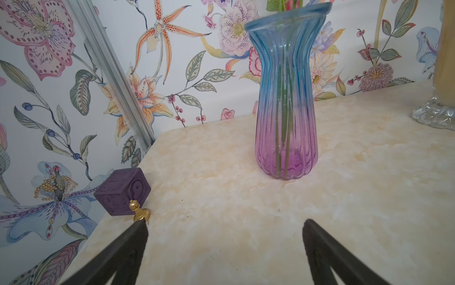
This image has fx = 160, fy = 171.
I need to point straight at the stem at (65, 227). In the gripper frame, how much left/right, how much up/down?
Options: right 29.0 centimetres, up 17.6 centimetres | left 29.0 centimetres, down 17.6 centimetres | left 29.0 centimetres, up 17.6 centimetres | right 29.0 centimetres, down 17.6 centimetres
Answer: left 29.0 centimetres, down 17.6 centimetres
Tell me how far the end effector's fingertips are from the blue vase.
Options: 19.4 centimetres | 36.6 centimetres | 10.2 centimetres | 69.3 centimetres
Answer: 19.4 centimetres
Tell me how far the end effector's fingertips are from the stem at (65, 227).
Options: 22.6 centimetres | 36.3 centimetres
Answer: 36.3 centimetres
